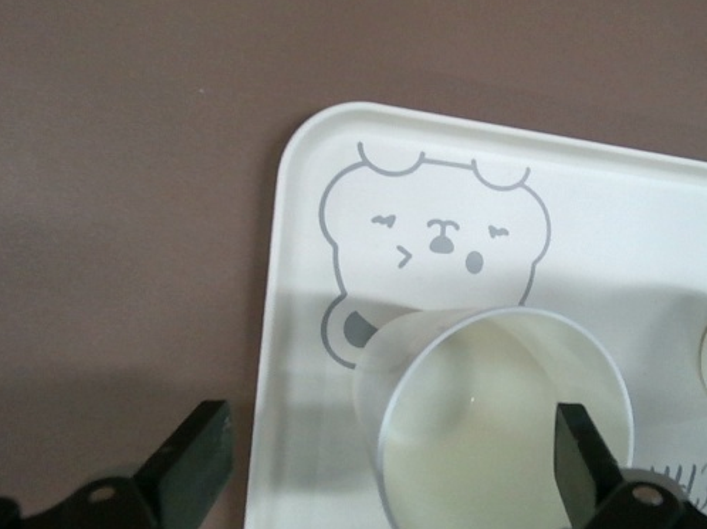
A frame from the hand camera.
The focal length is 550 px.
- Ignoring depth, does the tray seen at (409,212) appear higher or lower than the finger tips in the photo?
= Higher
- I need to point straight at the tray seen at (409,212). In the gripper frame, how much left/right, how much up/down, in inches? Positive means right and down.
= 0.1, -2.5
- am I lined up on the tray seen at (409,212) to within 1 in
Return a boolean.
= False
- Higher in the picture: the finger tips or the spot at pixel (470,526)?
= The finger tips
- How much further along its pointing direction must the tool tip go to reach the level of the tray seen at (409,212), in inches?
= 2.6
